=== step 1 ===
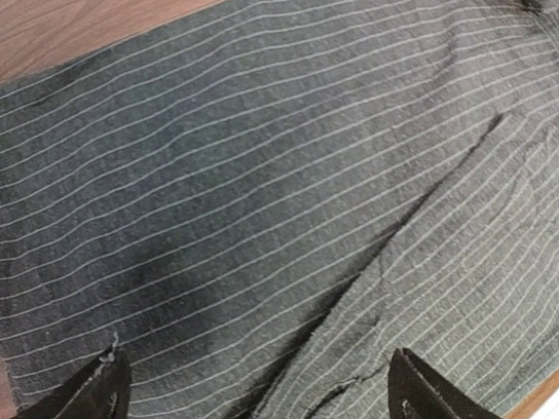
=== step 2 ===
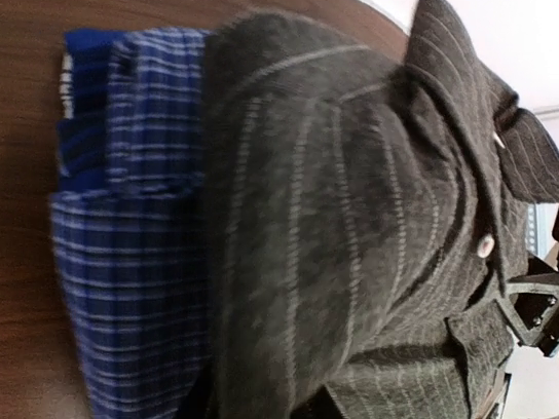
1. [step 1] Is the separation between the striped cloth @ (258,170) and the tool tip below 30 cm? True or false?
True.
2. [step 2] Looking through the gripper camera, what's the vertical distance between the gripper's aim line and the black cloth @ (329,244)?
Up 4.6 cm.
